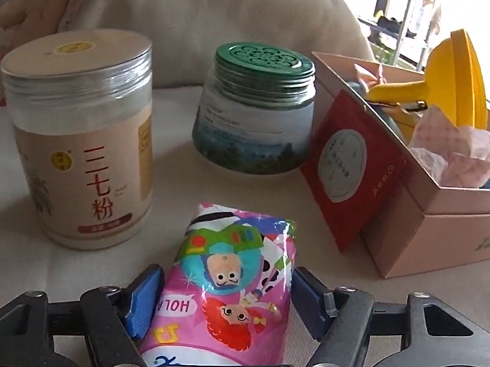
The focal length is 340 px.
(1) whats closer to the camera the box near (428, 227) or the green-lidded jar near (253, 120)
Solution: the box
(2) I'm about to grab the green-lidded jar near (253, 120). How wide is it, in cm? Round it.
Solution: 7 centimetres
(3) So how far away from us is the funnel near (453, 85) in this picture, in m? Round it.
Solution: 0.19 metres
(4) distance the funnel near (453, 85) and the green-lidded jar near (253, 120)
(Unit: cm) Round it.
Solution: 15 centimetres
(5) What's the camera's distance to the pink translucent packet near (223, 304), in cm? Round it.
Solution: 12 centimetres
